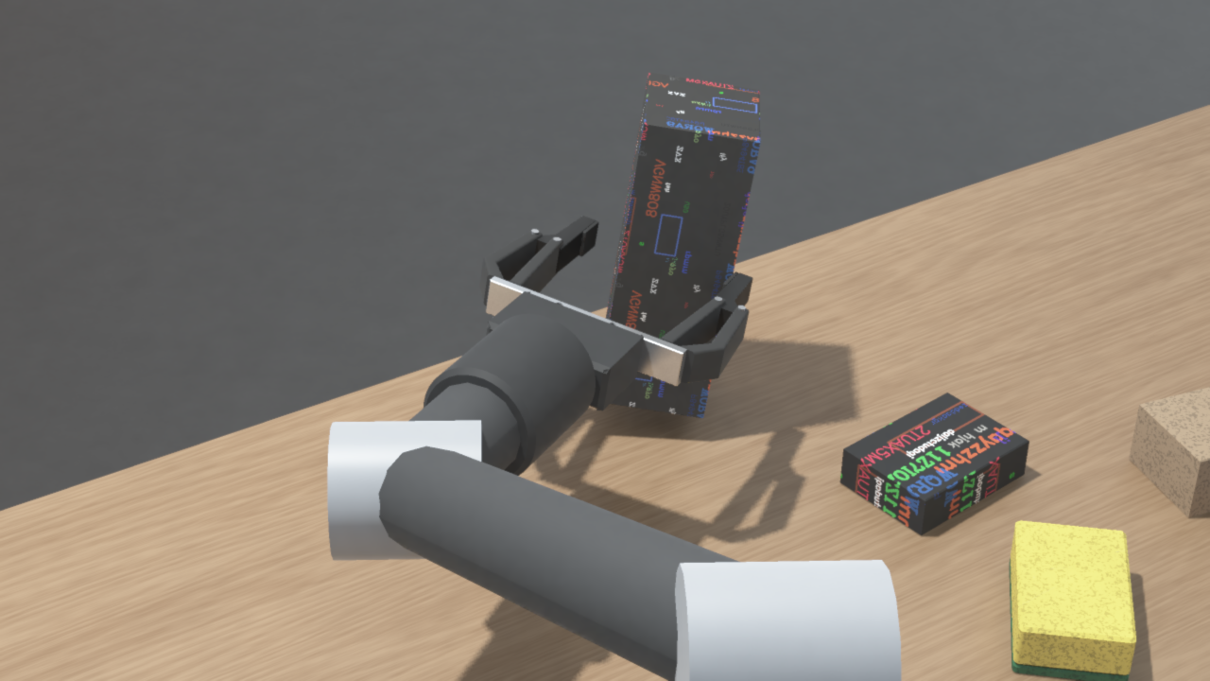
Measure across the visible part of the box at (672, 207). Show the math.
True size ≈ 7.0 cm
Opposite edges: (626, 199), (743, 220)
Apparent size = √((743 - 626)² + (220 - 199)²) = 119 px
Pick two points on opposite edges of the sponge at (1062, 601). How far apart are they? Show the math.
True size ≈ 6.7 cm
Opposite edges: (1010, 601), (1132, 601)
Apparent size = 1132 - 1010 = 122 px
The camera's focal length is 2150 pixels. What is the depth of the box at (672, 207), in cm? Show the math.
Distance from the camera = focal length · true size / apparent size = 2150 · 7.0 / 119 = 126.5 cm
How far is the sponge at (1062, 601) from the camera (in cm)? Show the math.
Distance from the camera = focal length · true size / apparent size = 2150 · 6.7 / 122 = 118.1 cm
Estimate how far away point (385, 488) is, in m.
1.019
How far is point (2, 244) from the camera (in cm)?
322.5
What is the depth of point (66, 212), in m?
3.307
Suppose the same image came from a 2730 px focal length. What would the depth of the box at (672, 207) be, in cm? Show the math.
Distance from the camera = focal length · true size / apparent size = 2730 · 7.0 / 119 = 160.6 cm
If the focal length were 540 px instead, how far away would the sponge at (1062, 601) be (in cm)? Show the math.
Distance from the camera = focal length · true size / apparent size = 540 · 6.7 / 122 = 29.7 cm
